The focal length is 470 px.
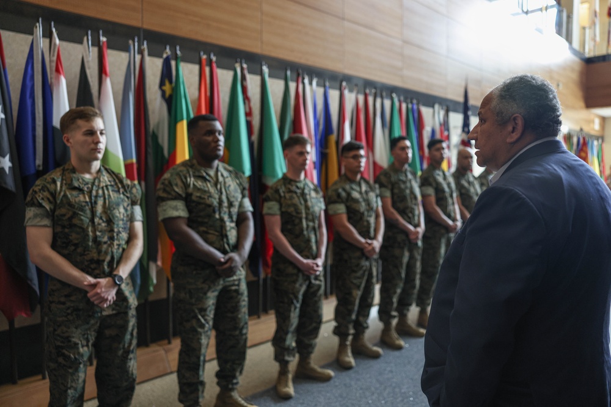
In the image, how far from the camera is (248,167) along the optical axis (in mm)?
3156

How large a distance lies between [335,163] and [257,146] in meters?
0.74

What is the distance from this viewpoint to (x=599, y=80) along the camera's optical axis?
10.3m

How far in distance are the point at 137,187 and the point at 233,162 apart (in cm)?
105

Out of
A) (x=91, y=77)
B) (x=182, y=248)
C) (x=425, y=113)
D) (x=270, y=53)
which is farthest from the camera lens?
(x=425, y=113)

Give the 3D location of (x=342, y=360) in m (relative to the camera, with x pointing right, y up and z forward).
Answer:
(0.24, -1.02, 3.03)

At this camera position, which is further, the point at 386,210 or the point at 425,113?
the point at 425,113

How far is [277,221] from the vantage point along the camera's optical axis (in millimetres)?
2723

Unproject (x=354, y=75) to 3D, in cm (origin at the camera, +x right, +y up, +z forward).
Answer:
(48, 125, 460)

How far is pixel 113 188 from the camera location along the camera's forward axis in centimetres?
205

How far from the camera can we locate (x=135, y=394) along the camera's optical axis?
258cm

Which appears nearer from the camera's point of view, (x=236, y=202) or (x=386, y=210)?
(x=236, y=202)

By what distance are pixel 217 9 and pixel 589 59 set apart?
10.1 metres

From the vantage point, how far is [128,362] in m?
2.00

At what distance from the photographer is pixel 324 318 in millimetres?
3941

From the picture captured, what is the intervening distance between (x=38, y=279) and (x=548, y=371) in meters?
2.29

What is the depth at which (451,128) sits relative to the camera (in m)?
6.20

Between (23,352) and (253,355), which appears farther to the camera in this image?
(253,355)

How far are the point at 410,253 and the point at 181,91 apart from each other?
82.6 inches

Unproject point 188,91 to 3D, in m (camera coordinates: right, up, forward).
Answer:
(-0.81, 0.78, 3.25)

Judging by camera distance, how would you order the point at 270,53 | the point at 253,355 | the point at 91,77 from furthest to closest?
the point at 270,53, the point at 253,355, the point at 91,77

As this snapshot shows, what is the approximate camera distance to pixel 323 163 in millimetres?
3971

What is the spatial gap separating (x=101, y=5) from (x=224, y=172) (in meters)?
1.34
